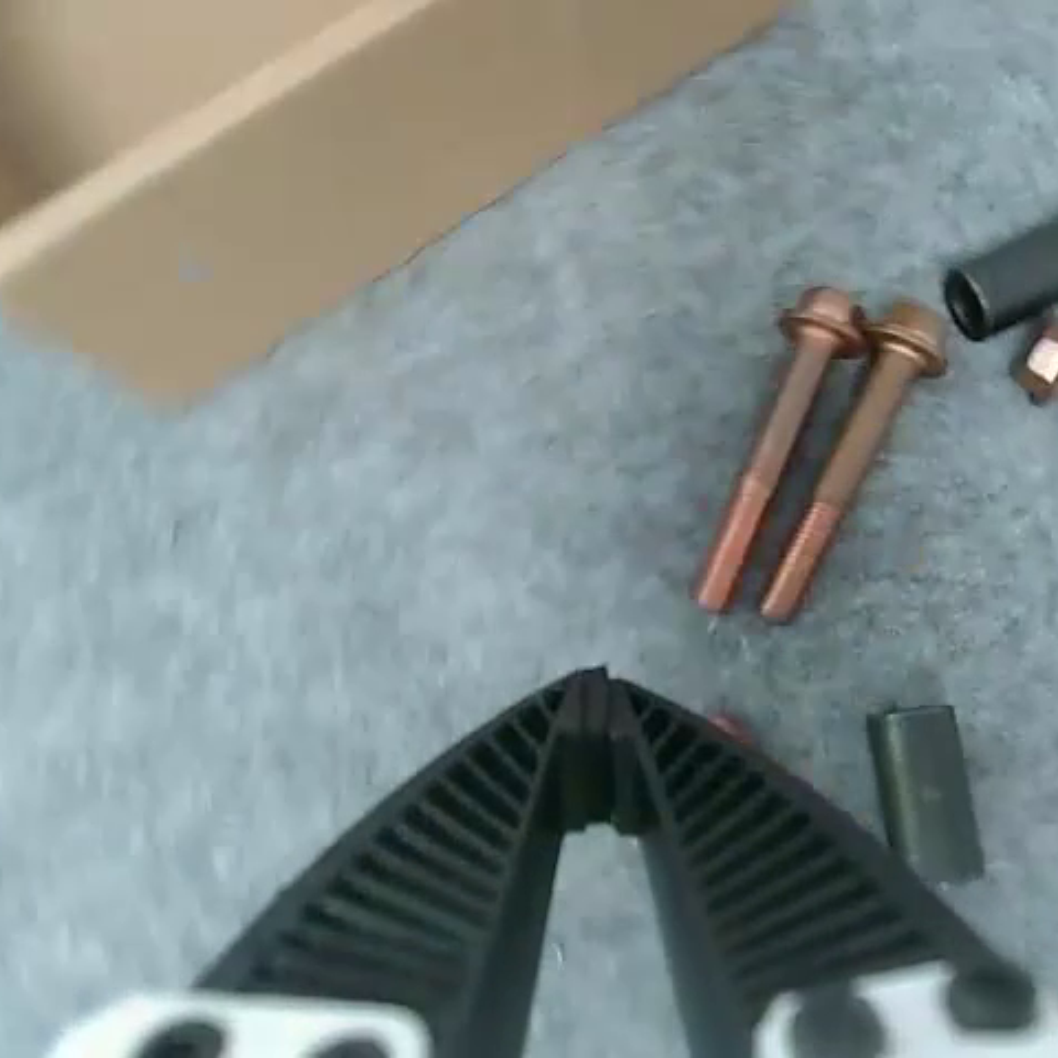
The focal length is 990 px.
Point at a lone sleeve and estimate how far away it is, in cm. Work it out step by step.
Location: (924, 787)
Endpoints: (910, 709), (940, 885)
Size in pixels = sqrt((940 - 910)^2 + (885 - 709)^2) = 179 px
Physical size ≈ 3.4 cm
Depth = focal length * physical size / size in pixels = 990 * 3.4 / 179 = 18.8 cm
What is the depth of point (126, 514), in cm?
23.5
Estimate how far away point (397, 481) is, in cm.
23.3
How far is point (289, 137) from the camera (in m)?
0.185
